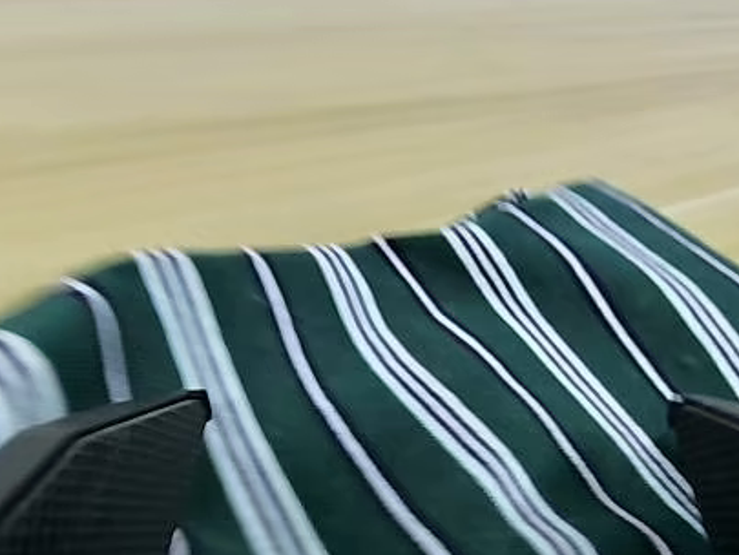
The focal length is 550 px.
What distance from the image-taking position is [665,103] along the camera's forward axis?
1.016 feet

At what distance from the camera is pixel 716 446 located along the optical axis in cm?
7.5

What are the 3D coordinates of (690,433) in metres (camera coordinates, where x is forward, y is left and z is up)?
(0.082, -0.051, -0.025)

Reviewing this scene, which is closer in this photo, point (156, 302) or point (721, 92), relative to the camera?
point (156, 302)

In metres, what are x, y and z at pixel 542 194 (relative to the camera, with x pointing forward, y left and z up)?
(0.194, -0.061, 0.029)

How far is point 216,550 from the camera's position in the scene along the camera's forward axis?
0.330 feet

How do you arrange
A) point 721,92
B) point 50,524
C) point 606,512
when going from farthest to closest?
point 721,92 > point 606,512 > point 50,524

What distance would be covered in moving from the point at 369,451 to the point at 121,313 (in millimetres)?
68

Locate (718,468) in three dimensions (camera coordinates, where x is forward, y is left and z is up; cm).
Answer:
(7.4, -5.1, -2.8)

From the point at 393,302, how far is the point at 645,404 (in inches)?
2.88

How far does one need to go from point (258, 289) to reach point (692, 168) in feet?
0.71

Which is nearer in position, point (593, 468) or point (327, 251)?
point (593, 468)

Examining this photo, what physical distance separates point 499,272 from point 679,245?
67 mm

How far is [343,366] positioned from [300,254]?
0.04 metres

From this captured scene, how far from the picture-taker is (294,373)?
0.439 ft

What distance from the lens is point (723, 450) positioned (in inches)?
2.88

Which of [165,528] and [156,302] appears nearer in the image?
[165,528]

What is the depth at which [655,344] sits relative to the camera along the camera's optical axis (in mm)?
149

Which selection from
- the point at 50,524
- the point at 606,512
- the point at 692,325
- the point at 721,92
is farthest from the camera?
the point at 721,92

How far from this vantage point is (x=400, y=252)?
17.2 cm

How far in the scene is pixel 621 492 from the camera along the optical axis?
115 millimetres

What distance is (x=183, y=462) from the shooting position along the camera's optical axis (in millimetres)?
84

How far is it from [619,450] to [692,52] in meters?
0.36
